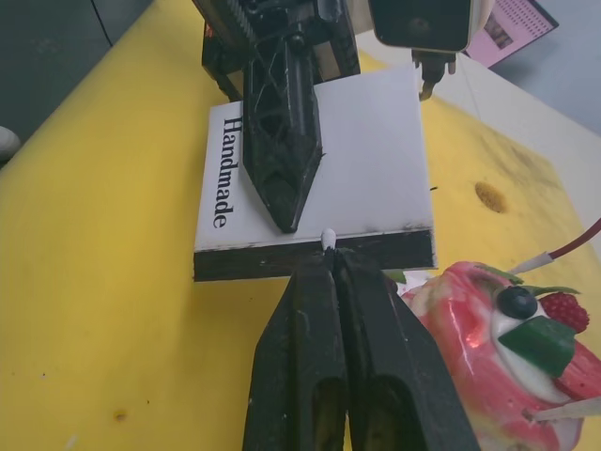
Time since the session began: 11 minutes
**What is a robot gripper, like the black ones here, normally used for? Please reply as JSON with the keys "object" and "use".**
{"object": "robot gripper", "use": "grasping, holding and moving things"}

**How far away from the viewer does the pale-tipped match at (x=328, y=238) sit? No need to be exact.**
0.12 meters

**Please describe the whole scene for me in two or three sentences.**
A yellow surface with a few dark marks fills most of the view, and a white box with a black edge sits on it between black grippers. To the right is a glossy red and white item decorated with berry shapes and green pieces. A pale surface and a pinkish printed sheet can be seen toward the upper right.

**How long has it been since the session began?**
It has been 11 minutes since the session began.

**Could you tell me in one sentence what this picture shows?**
Black robot grippers are working over a yellow surface, with one pressing on a white box and another holding a small white-tipped item against the box's dark edge.

